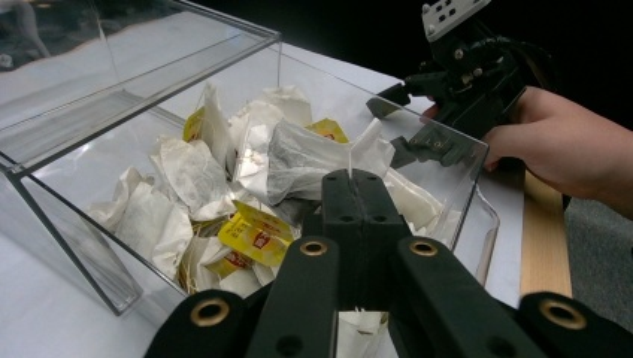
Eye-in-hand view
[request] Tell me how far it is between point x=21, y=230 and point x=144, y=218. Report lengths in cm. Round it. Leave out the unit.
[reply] 11
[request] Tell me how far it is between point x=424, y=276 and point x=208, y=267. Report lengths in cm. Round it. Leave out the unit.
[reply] 11
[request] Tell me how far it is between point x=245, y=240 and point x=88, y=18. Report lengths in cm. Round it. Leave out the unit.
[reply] 26
